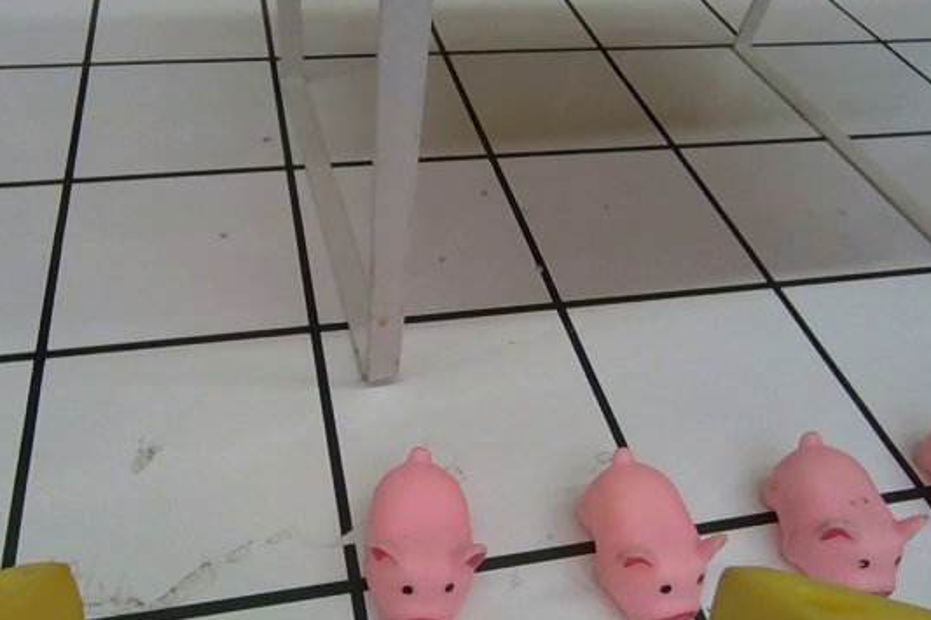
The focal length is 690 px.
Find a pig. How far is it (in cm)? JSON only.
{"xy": [652, 552], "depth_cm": 19.0}
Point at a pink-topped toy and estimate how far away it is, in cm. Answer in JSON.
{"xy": [841, 535], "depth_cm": 19.9}
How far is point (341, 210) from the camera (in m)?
0.307
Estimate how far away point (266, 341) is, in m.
0.260
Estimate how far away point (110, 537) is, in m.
0.208
